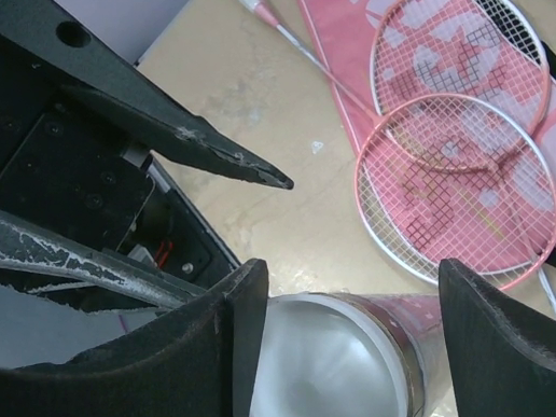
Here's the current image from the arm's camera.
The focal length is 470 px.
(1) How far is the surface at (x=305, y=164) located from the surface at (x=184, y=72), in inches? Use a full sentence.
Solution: The 3D distance between the surface at (x=305, y=164) and the surface at (x=184, y=72) comes to 10.2 in.
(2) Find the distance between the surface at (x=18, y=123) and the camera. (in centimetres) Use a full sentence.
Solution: The surface at (x=18, y=123) sits 17.5 cm from the camera.
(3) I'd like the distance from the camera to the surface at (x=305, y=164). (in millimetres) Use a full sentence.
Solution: The distance from the camera to the surface at (x=305, y=164) is 613 mm.
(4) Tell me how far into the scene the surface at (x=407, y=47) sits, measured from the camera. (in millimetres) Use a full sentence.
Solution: The surface at (x=407, y=47) has a depth from the camera of 560 mm.
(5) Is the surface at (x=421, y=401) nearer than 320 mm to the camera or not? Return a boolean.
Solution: True
